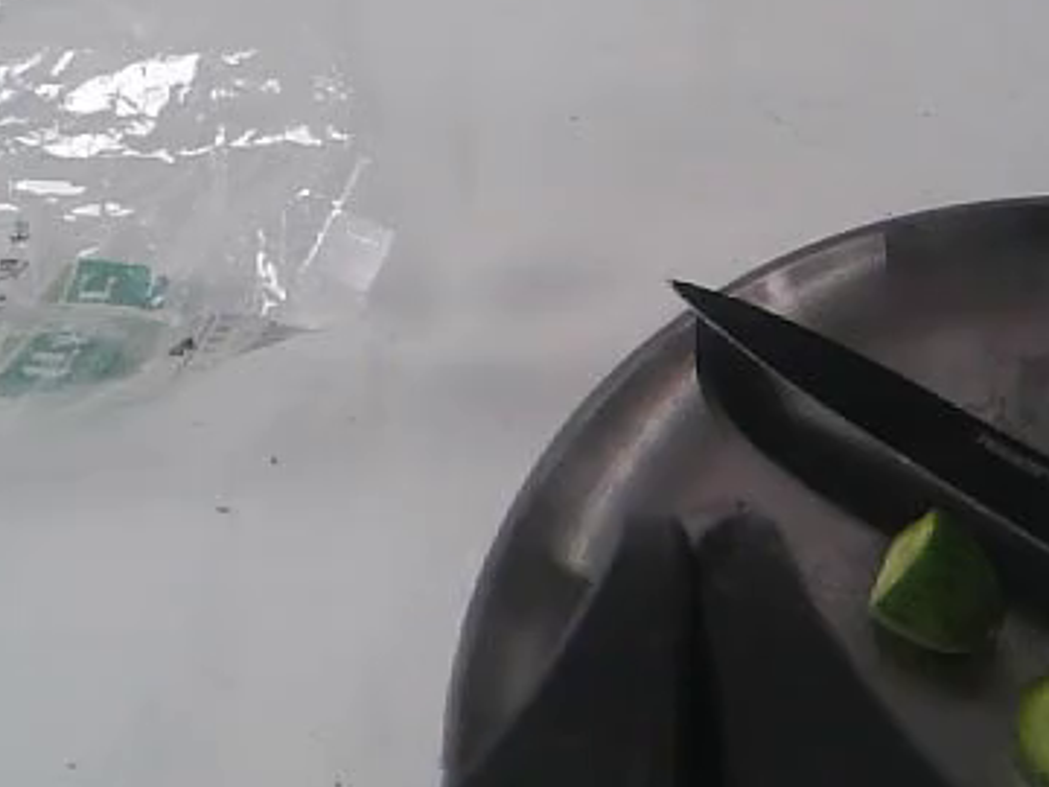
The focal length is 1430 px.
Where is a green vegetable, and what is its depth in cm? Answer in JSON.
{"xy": [936, 596], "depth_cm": 26.3}
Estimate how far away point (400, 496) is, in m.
0.30
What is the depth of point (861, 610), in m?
0.28
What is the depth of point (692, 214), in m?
0.37
